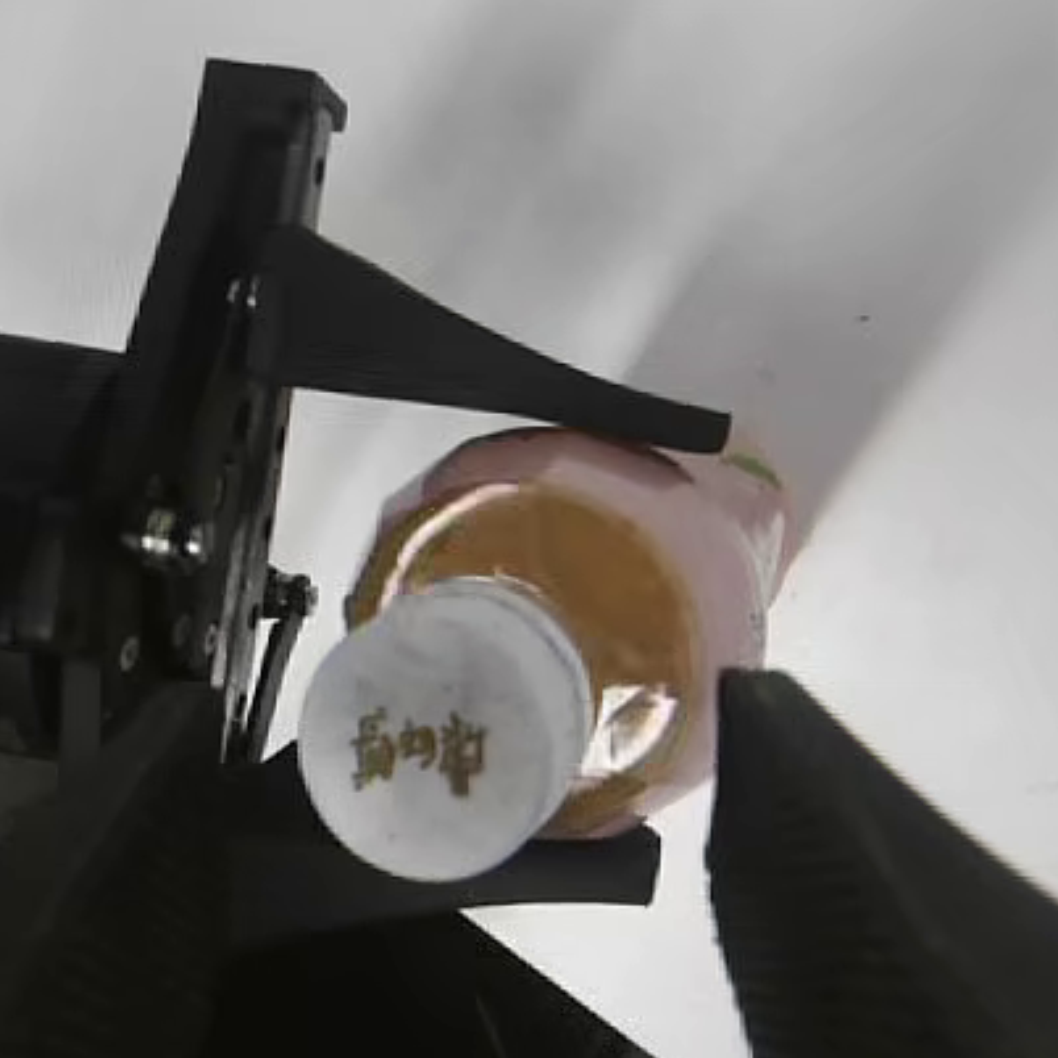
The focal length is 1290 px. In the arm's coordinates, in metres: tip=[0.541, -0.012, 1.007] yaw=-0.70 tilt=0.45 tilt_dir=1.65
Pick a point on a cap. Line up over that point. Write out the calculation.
Cap: pixel (443, 756)
Going straight down, the gripper lands at: (510, 734)
Offset right in the image ≈ -0.007 m
Offset up in the image ≈ -0.003 m
Image right, in the arm's axes = (cos(yaw), sin(yaw)) = (cos(-0.70), sin(-0.70)) = (0.765, -0.644)
Image up, in the arm's axes = (-sin(yaw), cos(yaw)) = (0.644, 0.765)
Move = offset right × image right + offset up × image up = -0.007 × (0.765, -0.644) + (-0.003) × (0.644, 0.765) = (-0.007, 0.002) m
Target = tip + move = (0.541, -0.012) + (-0.007, 0.002) = (0.534, -0.010) m
Distance to move = √((-0.007)² + 0.002²) = 0.007 m
Lined up before the move (within 0.02 m)? 0.007 < 0.02, so yes
